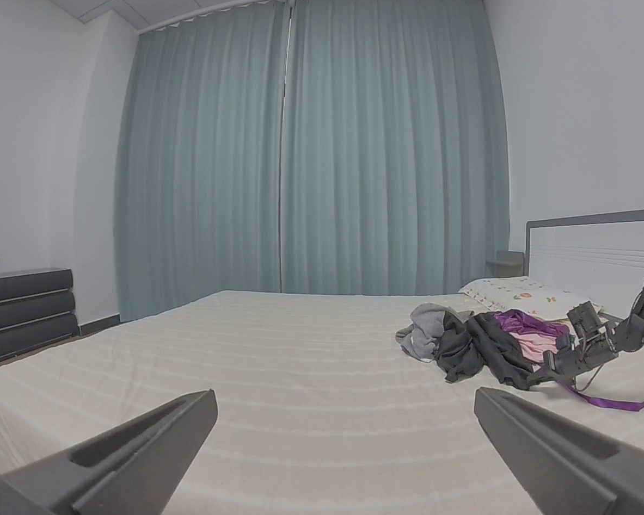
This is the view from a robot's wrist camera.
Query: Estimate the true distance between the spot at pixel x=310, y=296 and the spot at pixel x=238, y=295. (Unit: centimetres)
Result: 43.7 cm
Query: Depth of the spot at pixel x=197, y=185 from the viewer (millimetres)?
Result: 2125 mm
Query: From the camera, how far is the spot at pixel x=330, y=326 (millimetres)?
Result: 1062 mm
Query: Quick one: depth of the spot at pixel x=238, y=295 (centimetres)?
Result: 167.7 cm
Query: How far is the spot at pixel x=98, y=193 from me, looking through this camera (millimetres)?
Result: 2092 mm
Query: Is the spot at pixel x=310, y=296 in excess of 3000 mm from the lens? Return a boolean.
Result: false
